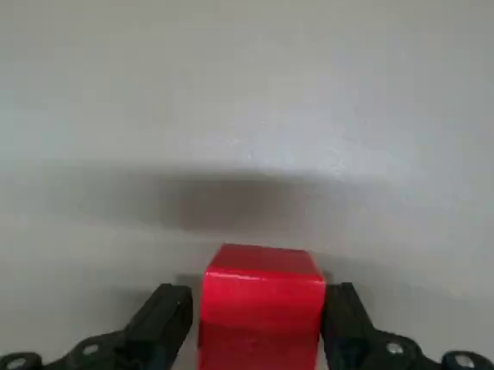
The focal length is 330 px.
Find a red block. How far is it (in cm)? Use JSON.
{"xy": [263, 292], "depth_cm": 12.9}
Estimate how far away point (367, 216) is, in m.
0.180
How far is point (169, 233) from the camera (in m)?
0.176
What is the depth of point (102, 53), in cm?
17.1
